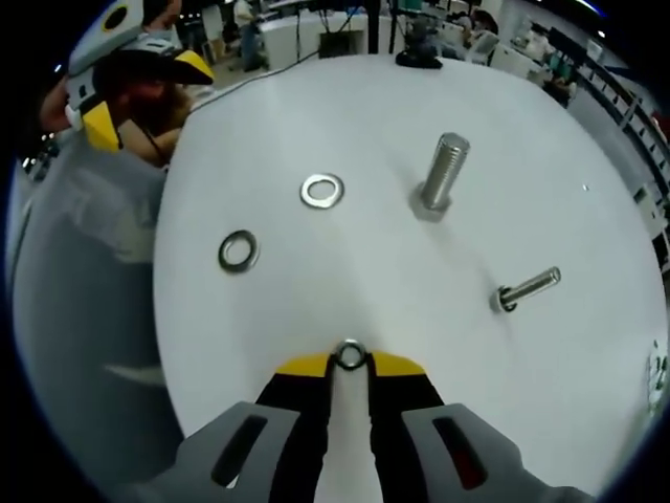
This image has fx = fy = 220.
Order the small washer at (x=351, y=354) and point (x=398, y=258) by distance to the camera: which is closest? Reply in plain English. That's the small washer at (x=351, y=354).
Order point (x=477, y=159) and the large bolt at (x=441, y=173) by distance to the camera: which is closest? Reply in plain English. That's the large bolt at (x=441, y=173).
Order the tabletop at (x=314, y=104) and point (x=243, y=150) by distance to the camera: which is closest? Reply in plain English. That's point (x=243, y=150).
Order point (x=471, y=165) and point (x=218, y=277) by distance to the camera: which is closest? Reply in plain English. That's point (x=218, y=277).
